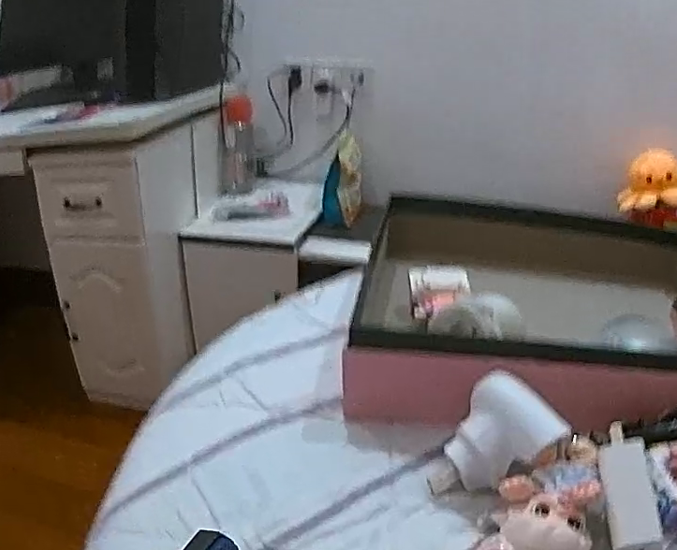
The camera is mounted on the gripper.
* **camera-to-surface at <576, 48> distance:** 4.3 feet
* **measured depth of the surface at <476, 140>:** 4.8 feet
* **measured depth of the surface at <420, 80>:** 4.8 feet
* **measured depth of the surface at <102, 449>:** 4.3 feet
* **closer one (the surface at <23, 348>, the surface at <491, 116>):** the surface at <491, 116>
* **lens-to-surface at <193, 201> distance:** 4.6 feet
